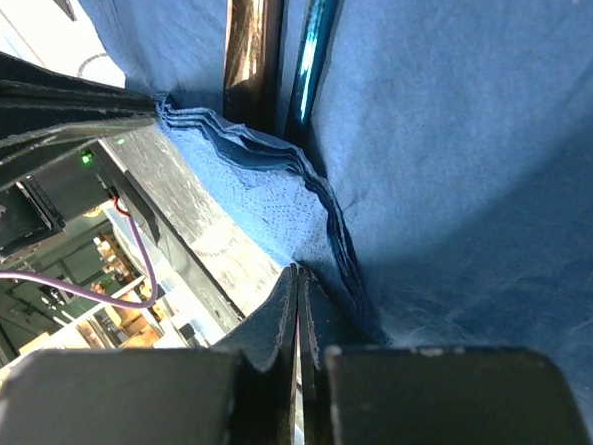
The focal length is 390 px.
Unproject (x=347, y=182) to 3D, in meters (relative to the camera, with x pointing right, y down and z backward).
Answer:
(0.012, -0.010, -0.095)

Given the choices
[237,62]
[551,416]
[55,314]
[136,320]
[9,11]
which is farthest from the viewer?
[55,314]

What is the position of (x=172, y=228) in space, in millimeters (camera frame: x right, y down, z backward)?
(-110, 5, -349)

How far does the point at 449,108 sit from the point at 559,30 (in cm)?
1.9

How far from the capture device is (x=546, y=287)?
6.8 cm

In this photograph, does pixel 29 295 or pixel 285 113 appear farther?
pixel 29 295

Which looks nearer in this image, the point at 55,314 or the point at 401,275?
the point at 401,275

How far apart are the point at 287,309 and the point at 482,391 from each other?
0.240ft

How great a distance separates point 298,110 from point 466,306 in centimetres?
5.9

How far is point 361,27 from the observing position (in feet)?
0.224

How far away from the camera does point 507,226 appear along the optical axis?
6.7cm

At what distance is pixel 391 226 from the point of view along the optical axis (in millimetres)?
91

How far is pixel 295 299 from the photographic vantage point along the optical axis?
11.3 cm

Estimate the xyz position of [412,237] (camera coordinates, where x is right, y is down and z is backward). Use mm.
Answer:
(26, 3, -88)

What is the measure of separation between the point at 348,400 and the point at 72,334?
378.7 centimetres

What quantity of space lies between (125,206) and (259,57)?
1.291ft

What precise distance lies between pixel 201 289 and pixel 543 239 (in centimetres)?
36.4

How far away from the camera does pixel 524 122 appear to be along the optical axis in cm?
5.5

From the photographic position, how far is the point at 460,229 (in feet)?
0.249

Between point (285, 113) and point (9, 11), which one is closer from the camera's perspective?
point (285, 113)

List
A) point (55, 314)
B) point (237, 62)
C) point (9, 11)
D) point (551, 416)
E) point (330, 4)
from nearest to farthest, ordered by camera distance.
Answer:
point (551, 416) < point (330, 4) < point (237, 62) < point (9, 11) < point (55, 314)

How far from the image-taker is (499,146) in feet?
0.198

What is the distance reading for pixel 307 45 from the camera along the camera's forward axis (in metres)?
0.076
